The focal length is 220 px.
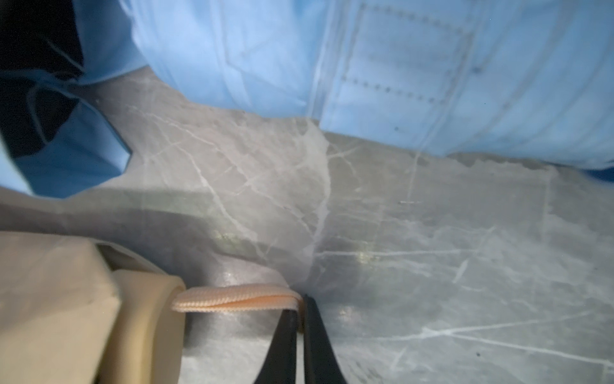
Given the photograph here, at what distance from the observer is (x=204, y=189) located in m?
0.092

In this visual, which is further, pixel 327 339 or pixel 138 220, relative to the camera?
pixel 138 220

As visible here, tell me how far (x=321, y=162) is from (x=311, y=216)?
0.022m

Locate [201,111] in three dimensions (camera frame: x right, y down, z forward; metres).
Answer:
(-0.041, -0.029, 0.088)

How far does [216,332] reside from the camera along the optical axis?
100mm

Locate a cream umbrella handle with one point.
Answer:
[145,325]

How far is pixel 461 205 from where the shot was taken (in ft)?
0.308

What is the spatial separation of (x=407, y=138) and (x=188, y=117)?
8.3 centimetres

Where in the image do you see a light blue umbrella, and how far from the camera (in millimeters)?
(365,66), 50 millimeters

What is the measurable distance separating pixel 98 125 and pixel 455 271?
162mm

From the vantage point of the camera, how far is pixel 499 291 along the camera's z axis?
99mm

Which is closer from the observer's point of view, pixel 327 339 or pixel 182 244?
pixel 327 339

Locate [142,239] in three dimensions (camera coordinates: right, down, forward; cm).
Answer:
(-7.0, 2.1, 9.4)

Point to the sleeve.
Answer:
(49, 299)

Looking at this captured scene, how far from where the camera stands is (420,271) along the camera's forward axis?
0.097 metres

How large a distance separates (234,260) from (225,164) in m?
0.040

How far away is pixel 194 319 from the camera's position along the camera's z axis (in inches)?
3.89

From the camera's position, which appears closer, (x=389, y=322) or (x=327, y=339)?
(x=327, y=339)

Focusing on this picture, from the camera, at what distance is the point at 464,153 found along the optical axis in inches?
3.60

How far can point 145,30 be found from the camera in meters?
0.050
